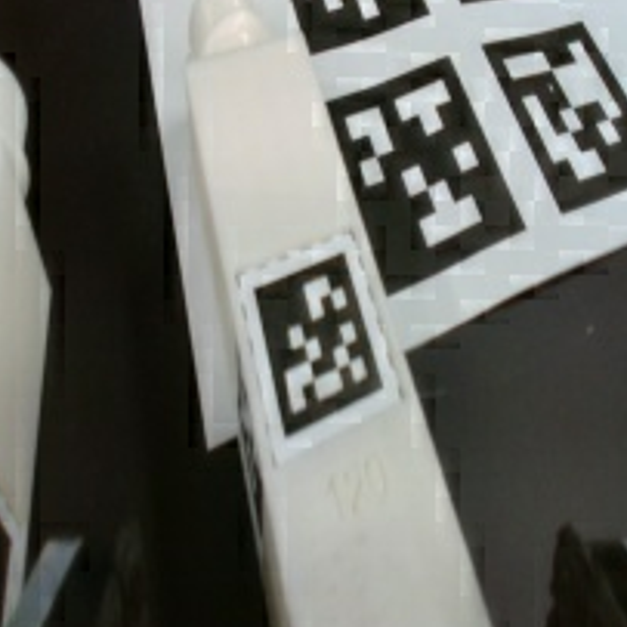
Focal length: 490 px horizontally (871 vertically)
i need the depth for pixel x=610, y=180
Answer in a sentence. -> The range from the camera to pixel x=610, y=180 is 160 millimeters.
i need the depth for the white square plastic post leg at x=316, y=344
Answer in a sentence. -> The range from the camera to the white square plastic post leg at x=316, y=344 is 94 millimeters.
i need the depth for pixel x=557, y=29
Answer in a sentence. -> The range from the camera to pixel x=557, y=29 is 187 millimeters.
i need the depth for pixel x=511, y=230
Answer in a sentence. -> The range from the camera to pixel x=511, y=230 is 148 millimeters.
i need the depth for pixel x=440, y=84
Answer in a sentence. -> The range from the camera to pixel x=440, y=84 is 169 millimeters.
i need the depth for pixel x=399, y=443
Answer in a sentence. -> The range from the camera to pixel x=399, y=443 is 88 millimeters.
